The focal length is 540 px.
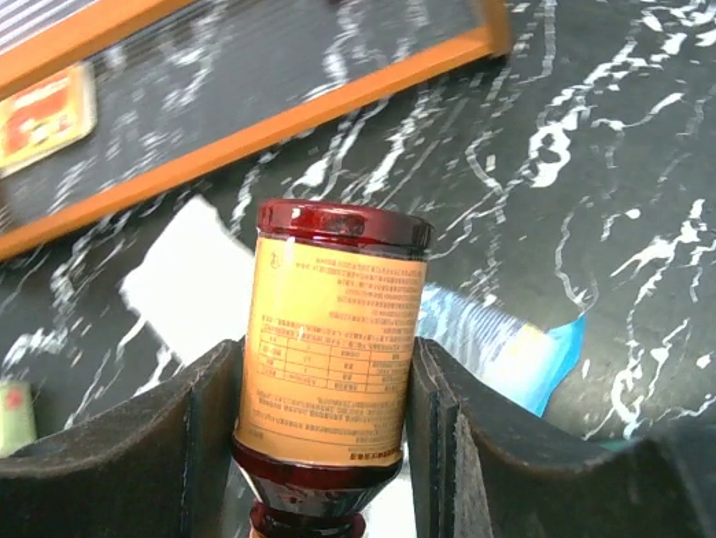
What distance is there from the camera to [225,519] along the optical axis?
35.4 centimetres

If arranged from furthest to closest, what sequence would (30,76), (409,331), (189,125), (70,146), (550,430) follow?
(70,146), (189,125), (30,76), (409,331), (550,430)

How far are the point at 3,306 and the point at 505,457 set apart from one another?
1.712 ft

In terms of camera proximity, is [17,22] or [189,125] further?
[189,125]

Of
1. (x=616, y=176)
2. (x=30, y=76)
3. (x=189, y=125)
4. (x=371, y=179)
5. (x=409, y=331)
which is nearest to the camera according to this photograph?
(x=409, y=331)

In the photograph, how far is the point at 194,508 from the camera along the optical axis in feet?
0.30

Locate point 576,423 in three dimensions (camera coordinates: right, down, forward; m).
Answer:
(0.123, 0.087, 0.301)

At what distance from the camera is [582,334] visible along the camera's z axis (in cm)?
30.9

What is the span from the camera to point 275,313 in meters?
0.12

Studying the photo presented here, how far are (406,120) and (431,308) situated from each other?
0.467 feet

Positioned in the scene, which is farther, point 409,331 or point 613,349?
point 613,349

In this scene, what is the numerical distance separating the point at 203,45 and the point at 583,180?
0.32 m

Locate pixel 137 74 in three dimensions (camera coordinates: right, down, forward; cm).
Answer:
(-19.2, -16.9, 47.1)

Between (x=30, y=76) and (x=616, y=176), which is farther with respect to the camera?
(x=616, y=176)

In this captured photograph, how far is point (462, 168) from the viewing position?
358mm

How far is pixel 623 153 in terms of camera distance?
0.33 m

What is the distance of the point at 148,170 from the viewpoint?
0.44 m

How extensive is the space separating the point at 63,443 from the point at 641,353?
30.1 centimetres

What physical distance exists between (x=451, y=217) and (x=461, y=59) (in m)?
0.10

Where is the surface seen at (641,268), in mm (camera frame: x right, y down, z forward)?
(162, 0, 309)

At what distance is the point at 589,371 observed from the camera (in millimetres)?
305

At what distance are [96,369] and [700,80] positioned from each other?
18.13 inches

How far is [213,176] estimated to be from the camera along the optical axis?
0.42 meters
